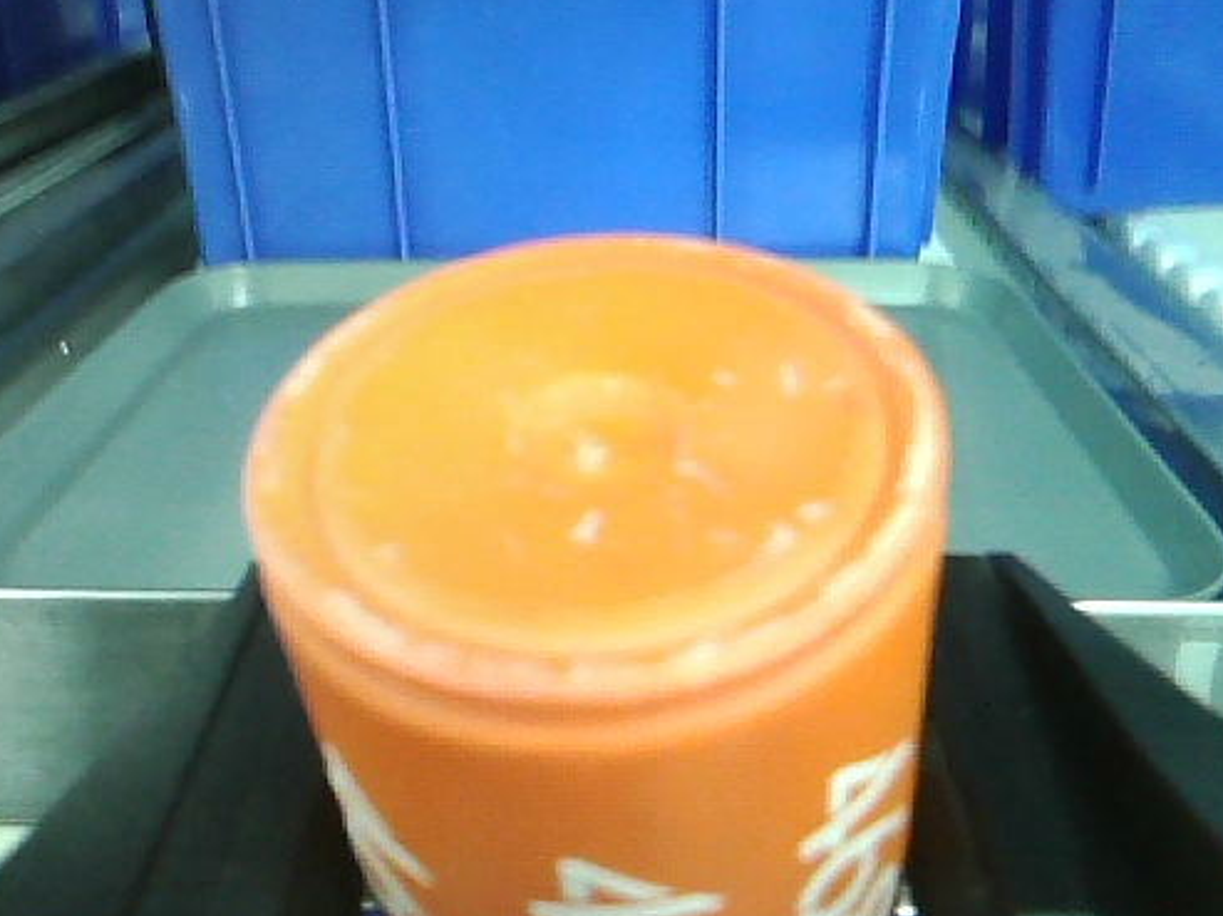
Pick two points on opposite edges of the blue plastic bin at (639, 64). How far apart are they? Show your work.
Actual size ≈ 31.5 cm
Opposite edges: (168, 69), (947, 61)
Size in pixels = sqrt((947 - 168)^2 + (69 - 61)^2) = 779 px
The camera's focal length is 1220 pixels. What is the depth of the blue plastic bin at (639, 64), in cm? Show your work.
Depth = focal length * actual size / size in pixels = 1220 * 31.5 / 779 = 49.3 cm
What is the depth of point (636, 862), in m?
0.074
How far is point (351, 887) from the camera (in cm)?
9.4
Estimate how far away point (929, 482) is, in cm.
8.0
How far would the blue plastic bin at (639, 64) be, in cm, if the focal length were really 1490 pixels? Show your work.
Depth = focal length * actual size / size in pixels = 1490 * 31.5 / 779 = 60.3 cm
